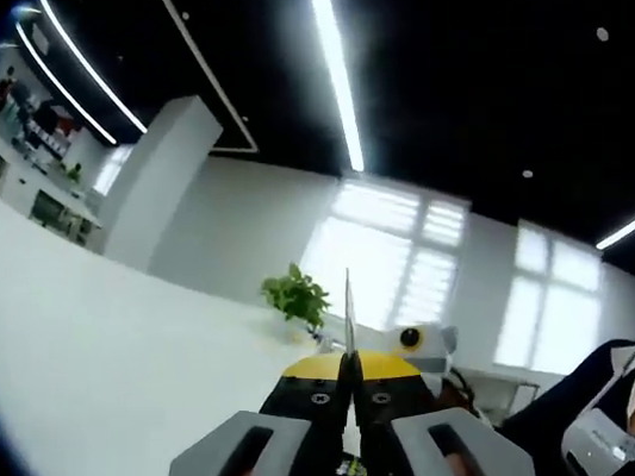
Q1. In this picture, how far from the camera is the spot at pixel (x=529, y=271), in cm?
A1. 211.5 centimeters

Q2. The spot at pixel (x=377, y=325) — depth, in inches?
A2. 95.6 inches

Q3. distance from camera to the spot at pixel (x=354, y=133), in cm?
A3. 221.3 centimeters

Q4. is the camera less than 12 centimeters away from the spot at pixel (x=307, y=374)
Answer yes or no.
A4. yes

